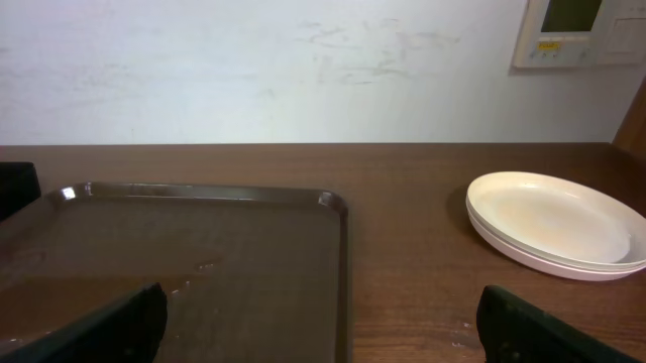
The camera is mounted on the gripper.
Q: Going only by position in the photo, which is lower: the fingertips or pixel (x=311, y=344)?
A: Pixel (x=311, y=344).
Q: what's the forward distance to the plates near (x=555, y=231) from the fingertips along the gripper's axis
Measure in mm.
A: 259 mm.
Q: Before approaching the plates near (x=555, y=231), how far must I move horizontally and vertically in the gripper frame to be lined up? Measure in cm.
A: 28.1 cm to the right, 14.6 cm down.
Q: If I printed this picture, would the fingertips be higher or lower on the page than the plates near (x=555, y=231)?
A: Lower.
